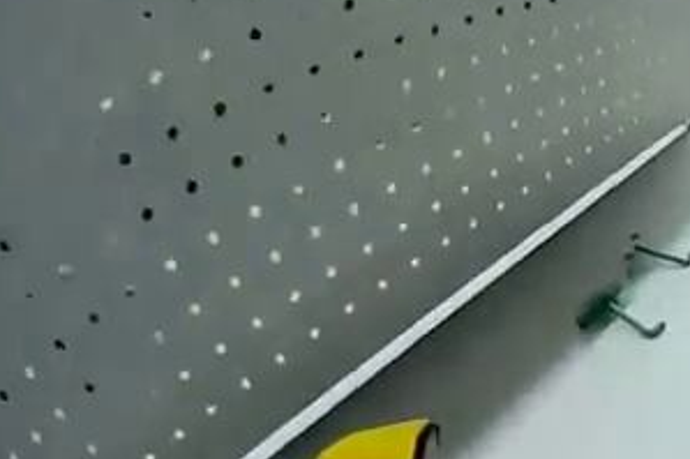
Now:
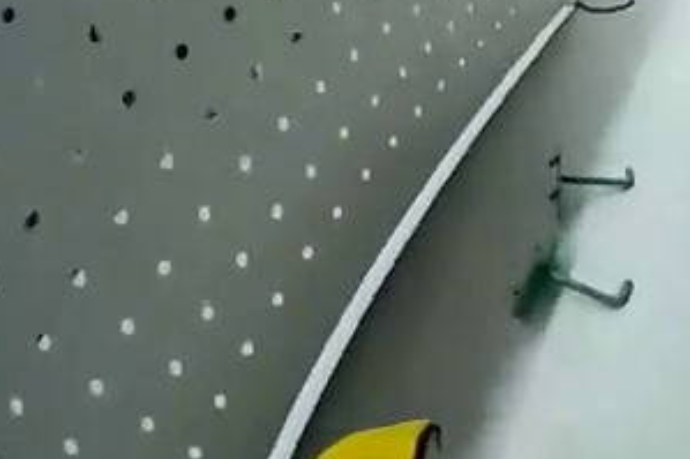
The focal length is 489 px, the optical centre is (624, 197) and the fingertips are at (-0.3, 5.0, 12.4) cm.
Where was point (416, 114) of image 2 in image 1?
[523, 192]
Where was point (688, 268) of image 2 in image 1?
out of view
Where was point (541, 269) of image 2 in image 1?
[603, 300]
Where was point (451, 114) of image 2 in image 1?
[553, 197]
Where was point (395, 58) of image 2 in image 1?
[516, 147]
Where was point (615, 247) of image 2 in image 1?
[664, 301]
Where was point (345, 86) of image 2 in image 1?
[462, 163]
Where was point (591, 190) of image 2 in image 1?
[658, 262]
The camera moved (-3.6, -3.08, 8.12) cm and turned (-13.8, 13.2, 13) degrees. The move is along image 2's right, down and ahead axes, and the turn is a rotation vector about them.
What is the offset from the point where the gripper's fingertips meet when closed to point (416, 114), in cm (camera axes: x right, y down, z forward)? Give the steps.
Same point in image 1: (523, 192)
Lens distortion: too large to triangulate
Estimated depth ≈ 25.1 cm
Right of the camera ≈ -11.5 cm
Down from the camera ≈ -4.6 cm
From the fingertips = (right, down, depth) − fingertips = (-11.5, -4.6, 25.1) − (-0.3, 5.0, 12.4) = (-11.2, -9.6, 12.7) cm
If I closed now, would that point be between the fingertips? no
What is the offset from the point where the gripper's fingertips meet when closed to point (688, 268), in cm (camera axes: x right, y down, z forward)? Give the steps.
Same point in image 1: out of view, so can't triangulate
Estimated depth ≈ 22.1 cm
Right of the camera = (x − centre x) × depth ÷ focal length = (688 − 624) × 22.1 ÷ 489 = 2.9 cm
Down from the camera = (y − centre y) × depth ÷ focal length = (268 − 197) × 22.1 ÷ 489 = 3.2 cm
From the fingertips = (right, down, depth) − fingertips = (2.9, 3.2, 22.1) − (-0.3, 5.0, 12.4) = (3.2, -1.8, 9.7) cm
If I closed now, would that point be between the fingertips? no
